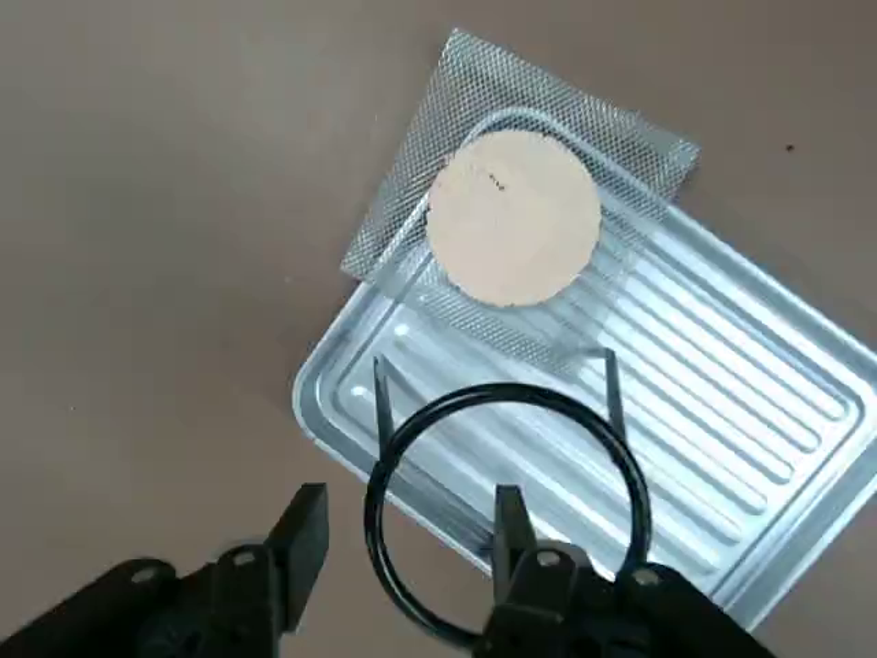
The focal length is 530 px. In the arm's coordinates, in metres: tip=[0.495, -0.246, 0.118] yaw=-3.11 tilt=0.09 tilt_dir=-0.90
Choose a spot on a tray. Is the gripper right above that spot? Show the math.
Tray: at (747, 391)
Where the gripper would land: (442, 422)
Error right in the image ≈ 0.152 m
Error up in the image ≈ 0.018 m
Image right, in the arm's axes = (cos(yaw), sin(yaw)) = (cos(-3.11), sin(-3.11)) = (-1.000, -0.032)
Image up, in the arm's axes = (-sin(yaw), cos(yaw)) = (0.032, -1.000)
Move = error right × image right + error up × image up = 0.152 × (-1.000, -0.032) + 0.018 × (0.032, -1.000) = (-0.151, -0.023) m
New position = tip + move = (0.495, -0.246) + (-0.151, -0.023) = (0.344, -0.269) m
Distance to move = √((-0.151)² + (-0.023)²) = 0.153 m
Lined up (within 0.02 m)? 0.153 ≥ 0.02, so no
